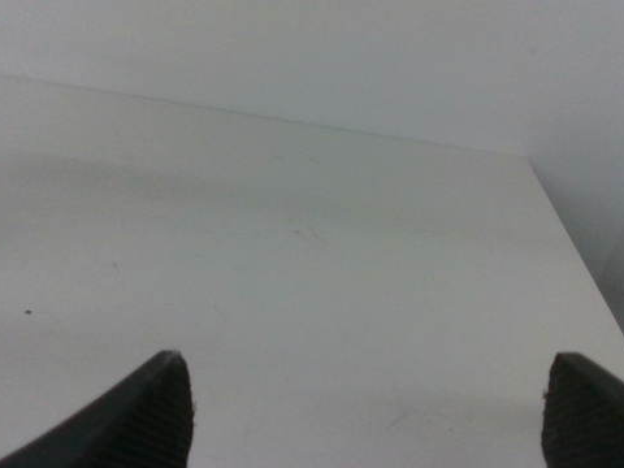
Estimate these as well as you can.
The depth of the point at (190, 40) is 607 mm.
The camera depth at the point at (290, 267) is 406 mm.
The distance between the camera and the point at (164, 46) comes out to 612 mm.
Between the point at (373, 124) and the point at (605, 293), the distance is 347 mm.
Between the point at (315, 280) and the point at (605, 293), the one lying at greater depth is the point at (605, 293).
The distance from the camera to the point at (508, 388) is 342 mm.
The range from the camera to the point at (373, 124) is 637 mm.
